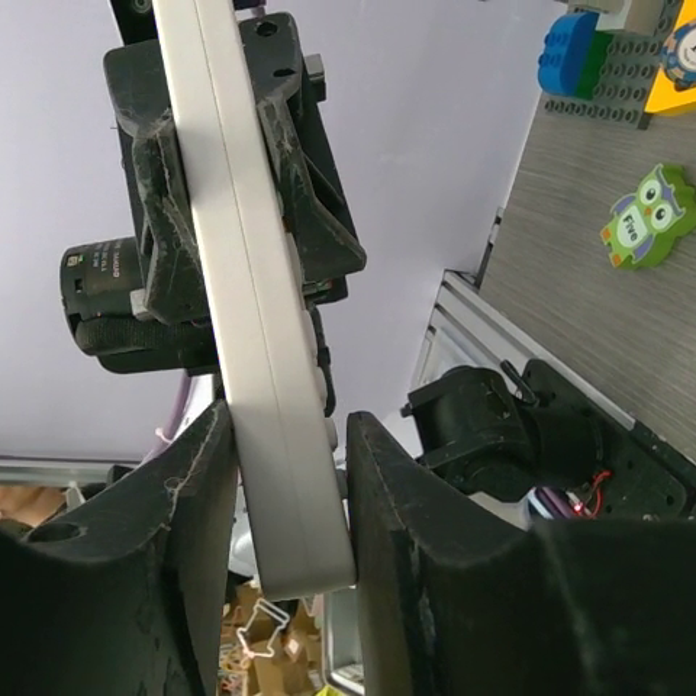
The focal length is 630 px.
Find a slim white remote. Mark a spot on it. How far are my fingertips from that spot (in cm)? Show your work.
Where the fingertips would meet: at (292, 421), depth ≈ 14.9 cm
Slim white remote: at (245, 261), depth ≈ 13.4 cm
Ahead = object depth − fingertip depth = 13.4 − 14.9 = -1.5 cm
Right of the fingertips ≈ -1.0 cm
Down from the fingertips ≈ -3.6 cm
Distance = √(ahead² + right² + down²) = √((-1.5)² + (-1.0)² + (-3.6)²) = 4.0 cm
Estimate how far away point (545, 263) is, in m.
0.57
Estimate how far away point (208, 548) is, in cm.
11.4
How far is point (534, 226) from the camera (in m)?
0.59
